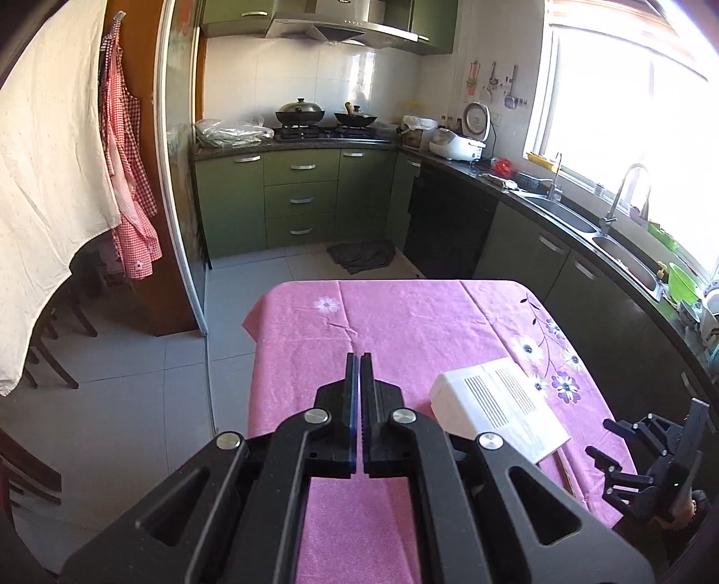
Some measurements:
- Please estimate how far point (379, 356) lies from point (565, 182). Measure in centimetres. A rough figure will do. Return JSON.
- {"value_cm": 153}
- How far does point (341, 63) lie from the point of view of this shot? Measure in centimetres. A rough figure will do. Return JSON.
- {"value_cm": 154}
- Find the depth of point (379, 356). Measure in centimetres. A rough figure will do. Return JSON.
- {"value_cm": 40}
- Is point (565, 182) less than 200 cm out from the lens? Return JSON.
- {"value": true}
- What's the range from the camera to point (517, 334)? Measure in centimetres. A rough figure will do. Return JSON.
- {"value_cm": 46}
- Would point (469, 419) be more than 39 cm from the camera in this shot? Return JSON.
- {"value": false}
